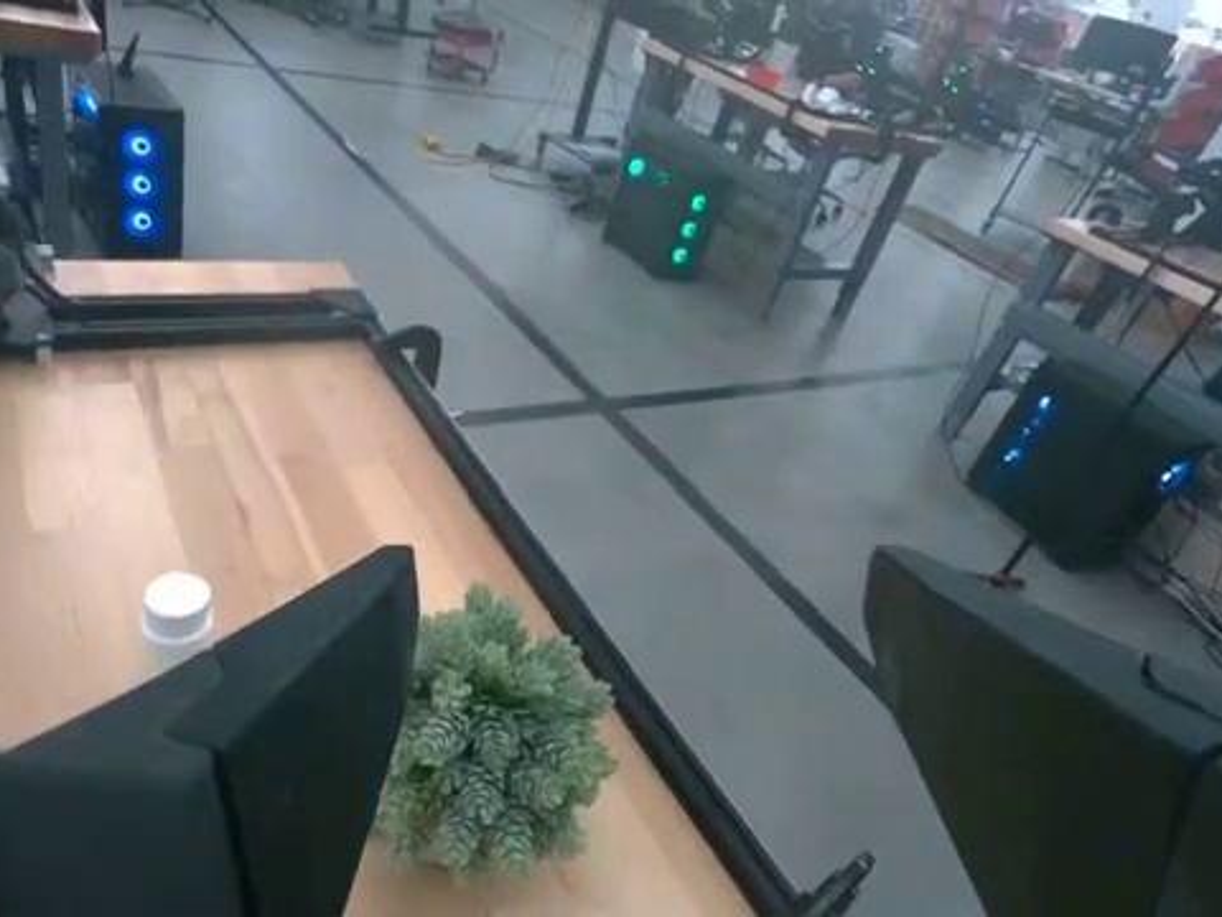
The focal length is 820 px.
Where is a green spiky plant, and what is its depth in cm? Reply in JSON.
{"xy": [502, 760], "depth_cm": 39.0}
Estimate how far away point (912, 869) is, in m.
1.581
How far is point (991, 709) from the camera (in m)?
0.077
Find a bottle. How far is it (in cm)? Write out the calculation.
Position in the image: (179, 620)
Edges: (143, 620), (212, 620)
Size in pixels = 212 - 143 = 69 px
True size ≈ 3.9 cm
Depth = focal length × true size / size in pixels = 820 × 3.9 / 69 = 46.3 cm
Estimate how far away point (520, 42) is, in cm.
538.4
